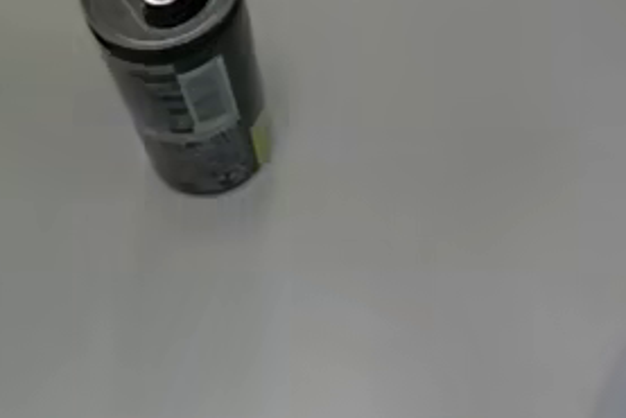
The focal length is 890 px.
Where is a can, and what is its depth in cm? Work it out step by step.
Position in the image: (172, 16)
Endpoints: (109, 68), (252, 43)
Span in the image = sqrt((252 - 109)^2 + (68 - 43)^2) = 145 px
True span ≈ 4.9 cm
Distance = focal length * true span / span in the image = 890 * 4.9 / 145 = 30.1 cm
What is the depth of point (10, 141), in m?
0.393
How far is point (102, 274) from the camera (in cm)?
36.4
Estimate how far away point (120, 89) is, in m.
0.309
